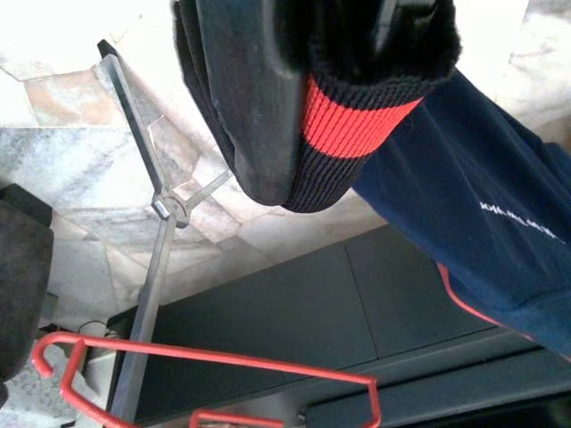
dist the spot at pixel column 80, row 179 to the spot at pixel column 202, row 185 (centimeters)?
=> 32.1 cm
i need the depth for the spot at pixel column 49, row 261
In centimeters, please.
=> 93.8 cm
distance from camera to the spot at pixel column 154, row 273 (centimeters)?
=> 56.9 cm
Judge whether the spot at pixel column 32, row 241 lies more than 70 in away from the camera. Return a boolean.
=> False
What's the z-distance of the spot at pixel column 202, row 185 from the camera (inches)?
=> 40.5 in
